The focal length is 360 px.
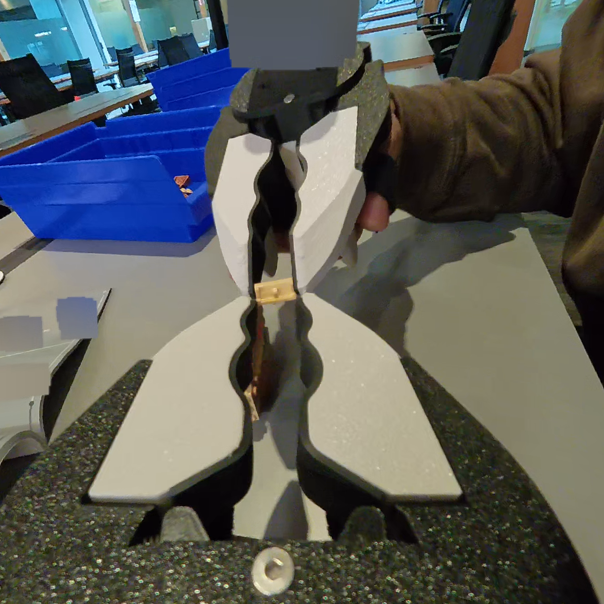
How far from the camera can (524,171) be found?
0.320 m

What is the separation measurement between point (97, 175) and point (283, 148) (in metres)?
0.279

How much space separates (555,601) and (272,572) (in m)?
0.040

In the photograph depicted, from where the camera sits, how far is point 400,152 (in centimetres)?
27.2

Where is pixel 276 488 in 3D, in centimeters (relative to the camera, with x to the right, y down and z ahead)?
(-1.4, 9.8, 18.2)

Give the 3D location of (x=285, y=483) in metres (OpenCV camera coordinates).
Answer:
(-0.010, 0.096, 0.183)

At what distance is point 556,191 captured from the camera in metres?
0.335

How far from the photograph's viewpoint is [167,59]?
14.348 ft

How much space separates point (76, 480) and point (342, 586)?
0.161 ft

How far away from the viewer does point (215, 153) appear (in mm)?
189

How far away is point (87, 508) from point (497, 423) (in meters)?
0.203

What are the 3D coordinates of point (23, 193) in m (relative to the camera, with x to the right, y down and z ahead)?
(-0.351, -0.134, 0.434)

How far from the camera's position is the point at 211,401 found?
8.0cm

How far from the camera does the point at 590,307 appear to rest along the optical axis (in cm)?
27.1

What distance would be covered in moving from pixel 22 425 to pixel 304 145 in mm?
238

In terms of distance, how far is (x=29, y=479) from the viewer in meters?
0.060

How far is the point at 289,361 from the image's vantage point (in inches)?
9.94
